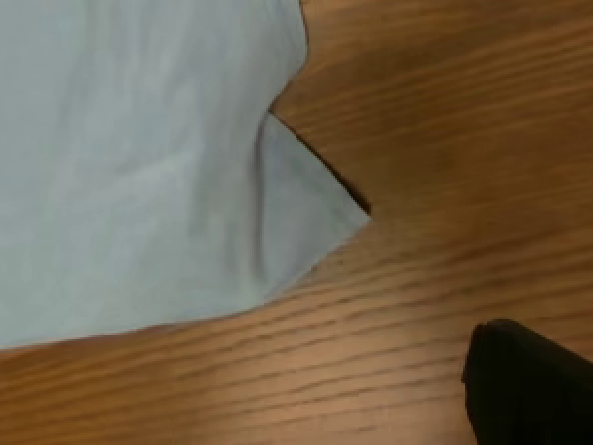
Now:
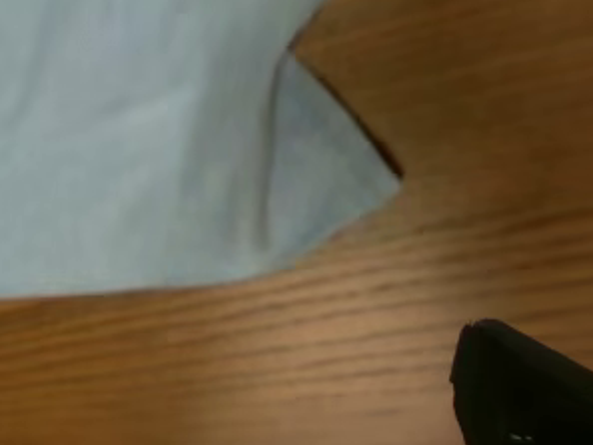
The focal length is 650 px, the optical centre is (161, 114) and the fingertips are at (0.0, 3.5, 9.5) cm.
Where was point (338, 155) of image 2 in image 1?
[317, 196]
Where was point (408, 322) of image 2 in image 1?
[378, 345]
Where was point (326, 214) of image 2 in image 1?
[311, 247]
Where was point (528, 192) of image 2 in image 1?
[467, 227]
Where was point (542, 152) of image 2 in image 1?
[475, 194]
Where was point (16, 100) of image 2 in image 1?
[40, 166]
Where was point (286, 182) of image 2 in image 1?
[275, 222]
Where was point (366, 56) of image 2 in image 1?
[331, 117]
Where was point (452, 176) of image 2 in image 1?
[406, 216]
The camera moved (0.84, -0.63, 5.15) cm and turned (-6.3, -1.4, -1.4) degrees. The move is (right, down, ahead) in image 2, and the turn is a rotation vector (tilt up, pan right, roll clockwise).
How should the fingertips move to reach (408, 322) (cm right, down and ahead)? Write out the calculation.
In image 1: (378, 345)
Lens distortion: small
Corrected for the turn = (378, 345) rotated by (6.3, 1.4, 1.4) degrees = (384, 274)
Disparity in y = 274 − 322 = -48 px
Pixels from centre = 274 − 114 = 160 px
Depth = (focal length × move down − pixels from centre × move ahead) / disparity = (650 × (-0.63) − 160 × 5.15) / (-48) = (-409.5 − 824) / (-48) = -1233.5 / (-48) = 25.7 cm
Right of the camera = (x − centre x) × depth / focal length = (408 − 161) × 25.7 / 650 = 9.8 cm
Down from the camera = (y − centre y) × depth / focal length = (322 − 114) × 25.7 / 650 = 8.2 cm
Offset = (right, down, depth) − fingertips = (9.8, 8.2, 25.7) − (0.0, 3.5, 9.5) = (9.8, 4.7, 16.2) cm
Is that point where the fingertips would close? no
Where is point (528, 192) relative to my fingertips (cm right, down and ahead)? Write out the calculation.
In image 1: (467, 227)
Lens distortion: small
Corrected for the turn = (467, 227) rotated by (6.3, 1.4, 1.4) degrees = (480, 163)
Disparity in x = 480 − 528 = -48 px
Pixels from centre = 480 − 161 = 319 px
Depth = (focal length × move right − pixels from centre × move ahead) / disparity = (650 × 0.84 − 319 × 5.15) / (-48) = (546 − 1642.85) / (-48) = -1096.85 / (-48) = 22.9 cm
Right of the camera = (x − centre x) × depth / focal length = (528 − 161) × 22.9 / 650 = 12.9 cm
Down from the camera = (y − centre y) × depth / focal length = (192 − 114) × 22.9 / 650 = 2.7 cm
Offset = (right, down, depth) − fingertips = (12.9, 2.7, 22.9) − (0.0, 3.5, 9.5) = (12.9, -0.8, 13.4) cm
Is that point where the fingertips would close? no
